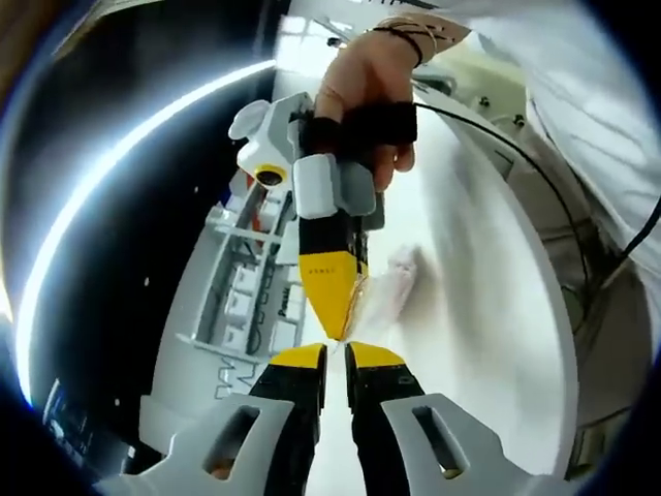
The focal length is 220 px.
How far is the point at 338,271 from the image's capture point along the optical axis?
119 millimetres

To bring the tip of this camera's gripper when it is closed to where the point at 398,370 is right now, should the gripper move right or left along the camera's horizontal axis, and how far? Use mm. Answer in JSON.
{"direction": "right", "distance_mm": 27}

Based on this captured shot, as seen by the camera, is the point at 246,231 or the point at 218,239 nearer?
the point at 246,231

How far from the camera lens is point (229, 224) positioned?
2808mm

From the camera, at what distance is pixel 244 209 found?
3027 mm

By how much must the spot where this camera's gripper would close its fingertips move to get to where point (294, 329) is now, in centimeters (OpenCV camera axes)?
(-48.1, 93.8, 238.1)

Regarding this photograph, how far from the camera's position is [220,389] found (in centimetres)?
207.7

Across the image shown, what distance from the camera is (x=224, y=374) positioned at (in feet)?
7.293

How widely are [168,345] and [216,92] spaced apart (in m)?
3.975

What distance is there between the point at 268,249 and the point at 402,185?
8.477ft

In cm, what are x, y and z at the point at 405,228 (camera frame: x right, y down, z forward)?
(9.3, -2.5, 27.6)

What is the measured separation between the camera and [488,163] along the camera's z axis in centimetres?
13.6

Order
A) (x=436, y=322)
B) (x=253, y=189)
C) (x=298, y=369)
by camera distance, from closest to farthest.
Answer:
1. (x=298, y=369)
2. (x=436, y=322)
3. (x=253, y=189)

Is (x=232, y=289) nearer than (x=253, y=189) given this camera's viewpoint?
Yes

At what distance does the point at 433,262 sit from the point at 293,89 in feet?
15.245

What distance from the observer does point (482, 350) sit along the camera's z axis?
0.110 meters

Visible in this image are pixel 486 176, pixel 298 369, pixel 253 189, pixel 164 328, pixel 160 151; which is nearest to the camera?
pixel 298 369

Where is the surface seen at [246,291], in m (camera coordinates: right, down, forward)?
(-1.009, 0.502, 2.321)

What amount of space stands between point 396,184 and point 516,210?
0.797ft

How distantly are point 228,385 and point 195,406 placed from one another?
605 mm

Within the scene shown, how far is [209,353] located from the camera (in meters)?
2.324

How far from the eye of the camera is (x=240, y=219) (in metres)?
2.930

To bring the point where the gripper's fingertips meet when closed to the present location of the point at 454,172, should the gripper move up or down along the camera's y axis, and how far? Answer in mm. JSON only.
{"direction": "up", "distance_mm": 125}

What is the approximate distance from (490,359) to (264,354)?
2971mm

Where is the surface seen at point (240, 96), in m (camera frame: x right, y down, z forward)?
(-1.871, -2.997, 3.260)

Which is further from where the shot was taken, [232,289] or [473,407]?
[232,289]

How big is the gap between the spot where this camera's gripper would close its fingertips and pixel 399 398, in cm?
7.1
